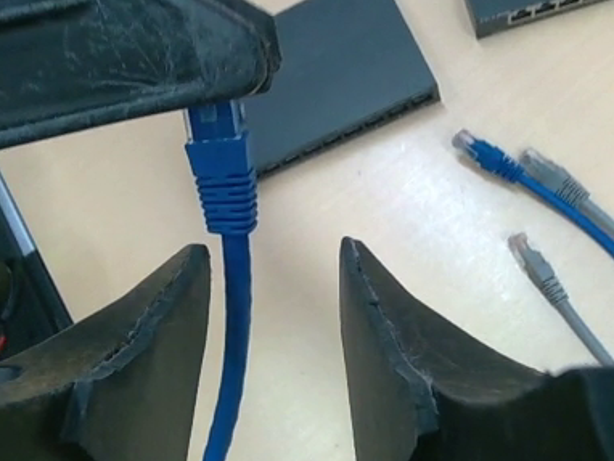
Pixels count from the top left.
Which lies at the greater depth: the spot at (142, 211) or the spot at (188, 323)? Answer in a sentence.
Between the spot at (142, 211) and the spot at (188, 323), the one lying at greater depth is the spot at (142, 211).
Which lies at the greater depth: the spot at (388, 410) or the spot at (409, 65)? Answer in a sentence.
Between the spot at (388, 410) and the spot at (409, 65), the one lying at greater depth is the spot at (409, 65).
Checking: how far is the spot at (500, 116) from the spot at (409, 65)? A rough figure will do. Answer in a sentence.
The 3D distance between the spot at (500, 116) and the spot at (409, 65) comes to 64 mm.
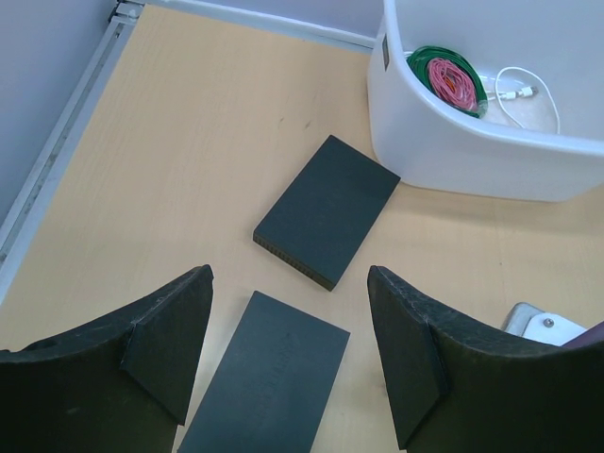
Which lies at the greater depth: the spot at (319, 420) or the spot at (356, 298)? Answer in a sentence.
Between the spot at (319, 420) and the spot at (356, 298), the one lying at greater depth is the spot at (356, 298).
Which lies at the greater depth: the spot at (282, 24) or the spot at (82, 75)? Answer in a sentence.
Between the spot at (282, 24) and the spot at (82, 75), the one lying at greater depth is the spot at (282, 24).
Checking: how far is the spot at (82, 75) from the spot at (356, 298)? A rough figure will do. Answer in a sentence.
The 3D distance between the spot at (82, 75) and the spot at (356, 298) comes to 440 mm.
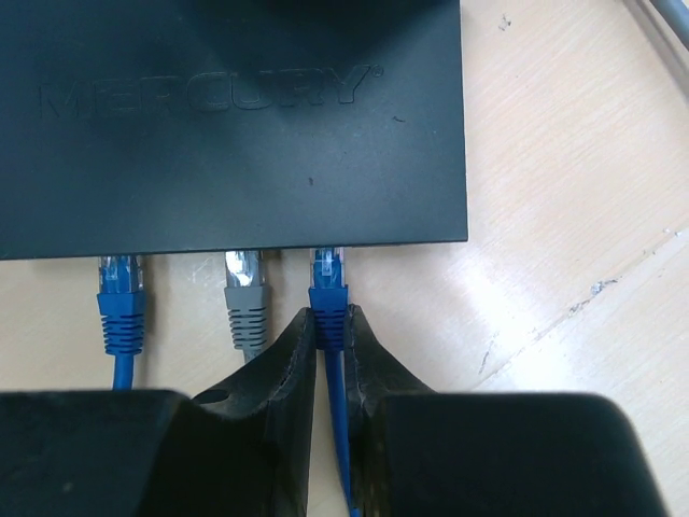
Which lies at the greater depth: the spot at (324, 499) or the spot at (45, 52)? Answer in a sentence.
Between the spot at (324, 499) and the spot at (45, 52), the one lying at greater depth is the spot at (324, 499).
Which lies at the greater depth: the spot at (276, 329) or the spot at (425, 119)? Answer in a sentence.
Between the spot at (276, 329) and the spot at (425, 119), the one lying at greater depth is the spot at (276, 329).
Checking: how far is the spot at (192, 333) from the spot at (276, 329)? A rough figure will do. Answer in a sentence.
The 3D distance between the spot at (192, 333) and the spot at (276, 329) comes to 30 mm.
